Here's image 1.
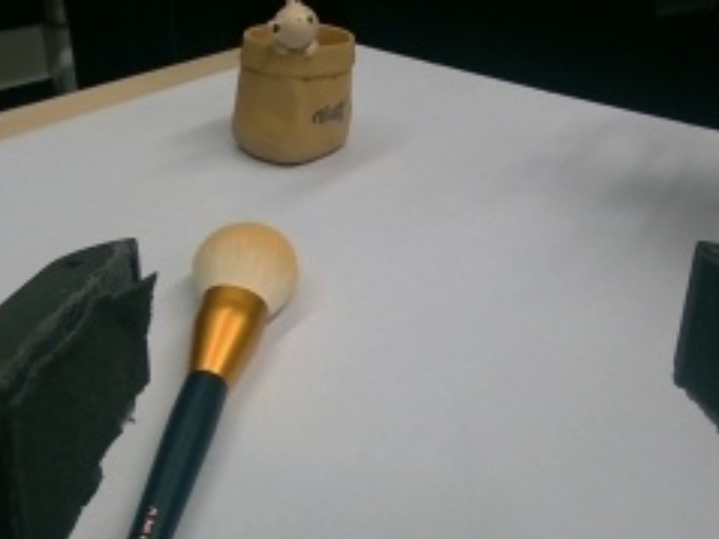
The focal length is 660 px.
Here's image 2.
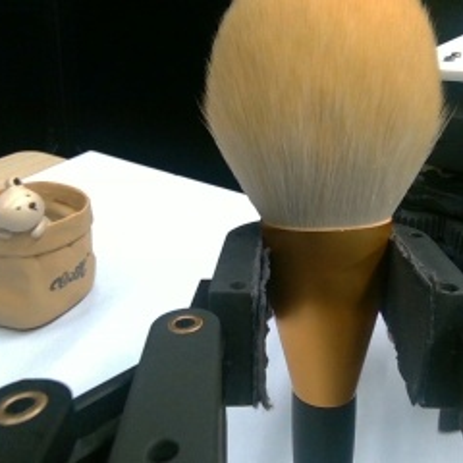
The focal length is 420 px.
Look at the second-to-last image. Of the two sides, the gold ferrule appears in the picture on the left.
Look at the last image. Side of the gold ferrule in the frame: right.
